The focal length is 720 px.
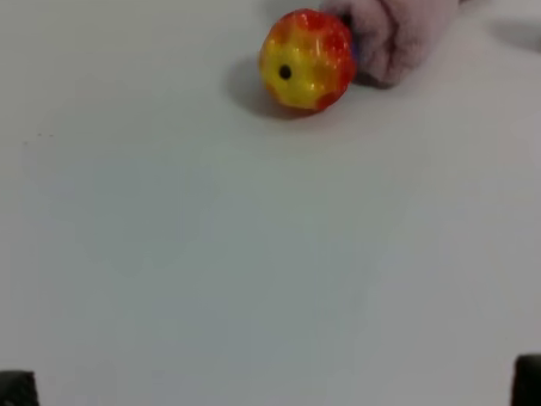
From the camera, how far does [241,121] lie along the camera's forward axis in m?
0.508

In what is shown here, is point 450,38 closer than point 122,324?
No

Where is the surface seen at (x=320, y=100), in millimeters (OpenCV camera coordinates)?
(33, -68, 485)

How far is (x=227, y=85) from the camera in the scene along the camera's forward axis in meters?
0.533

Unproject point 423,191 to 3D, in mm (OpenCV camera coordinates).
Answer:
(97, -7, 469)

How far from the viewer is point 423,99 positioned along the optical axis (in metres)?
0.530

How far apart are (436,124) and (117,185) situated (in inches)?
8.76

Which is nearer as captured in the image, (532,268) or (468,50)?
(532,268)

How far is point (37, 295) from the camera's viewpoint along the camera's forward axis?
402mm

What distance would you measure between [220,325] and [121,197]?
0.374 ft

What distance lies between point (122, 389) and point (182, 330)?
46 mm

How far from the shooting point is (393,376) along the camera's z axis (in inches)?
14.92

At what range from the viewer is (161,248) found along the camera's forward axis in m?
0.428

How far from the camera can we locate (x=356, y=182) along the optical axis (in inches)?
18.60

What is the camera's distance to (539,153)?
1.630ft

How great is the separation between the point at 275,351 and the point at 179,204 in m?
0.119

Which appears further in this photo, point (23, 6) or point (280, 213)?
point (23, 6)

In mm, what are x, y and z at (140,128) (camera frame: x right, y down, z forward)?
(-90, -52, 499)

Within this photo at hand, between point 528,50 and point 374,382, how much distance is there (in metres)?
0.321

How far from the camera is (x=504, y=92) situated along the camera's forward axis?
53.9 centimetres

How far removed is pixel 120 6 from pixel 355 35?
8.38 inches
